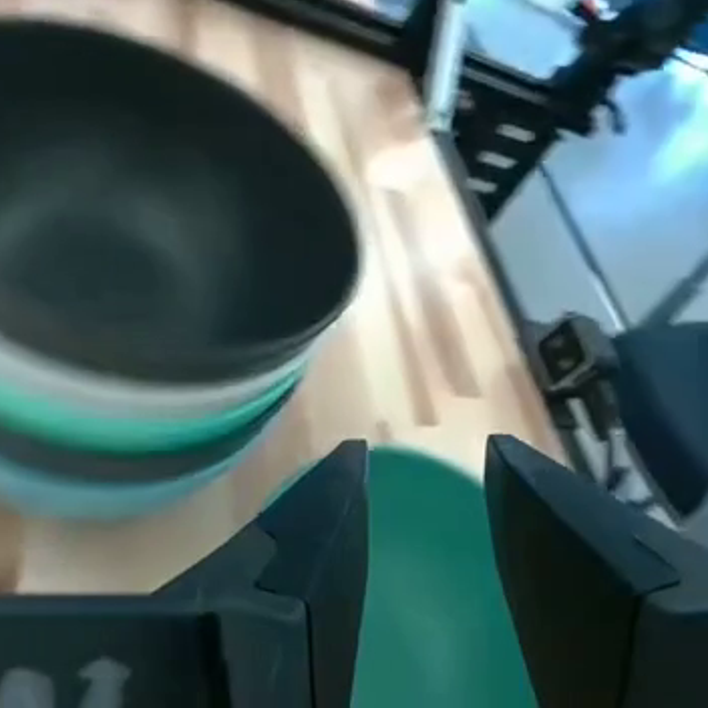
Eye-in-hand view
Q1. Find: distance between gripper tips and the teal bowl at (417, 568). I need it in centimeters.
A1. 21.9 centimeters

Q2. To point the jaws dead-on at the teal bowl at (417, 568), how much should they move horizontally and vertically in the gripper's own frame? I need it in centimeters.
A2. 1.4 centimeters to the right, 14.8 centimeters down

